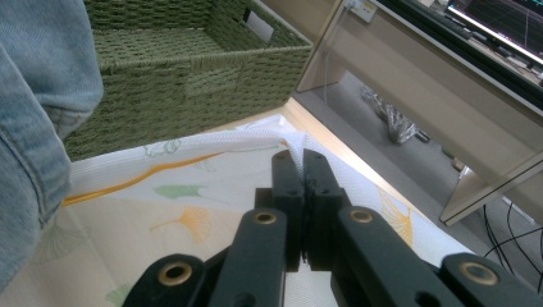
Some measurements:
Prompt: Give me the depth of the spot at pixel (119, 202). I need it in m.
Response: ~0.280 m.

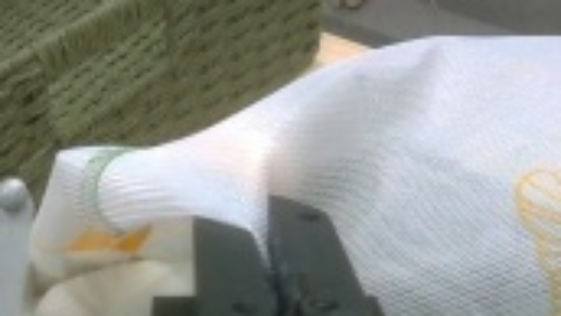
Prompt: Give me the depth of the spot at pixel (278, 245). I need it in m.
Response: ~0.097 m.

